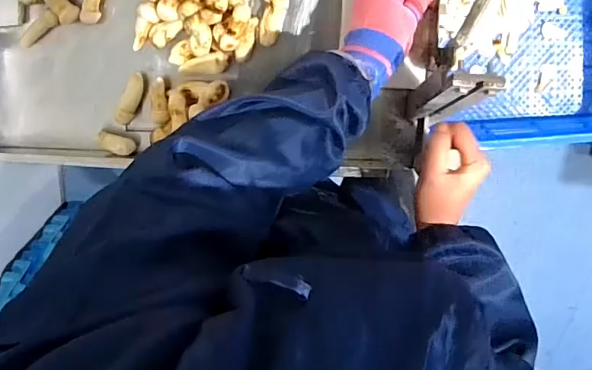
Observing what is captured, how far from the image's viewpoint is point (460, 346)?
236 mm

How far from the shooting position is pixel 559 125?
0.70 m

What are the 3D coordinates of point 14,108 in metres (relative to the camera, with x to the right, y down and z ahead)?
(-0.373, -0.090, 0.532)

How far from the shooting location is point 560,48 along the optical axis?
69.7 centimetres

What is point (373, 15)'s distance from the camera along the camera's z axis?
0.41m

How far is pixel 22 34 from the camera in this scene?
0.48 meters

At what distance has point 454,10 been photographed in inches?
26.60

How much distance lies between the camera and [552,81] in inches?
28.32

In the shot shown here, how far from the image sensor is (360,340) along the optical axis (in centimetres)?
21.5

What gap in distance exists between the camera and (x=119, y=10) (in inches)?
19.18
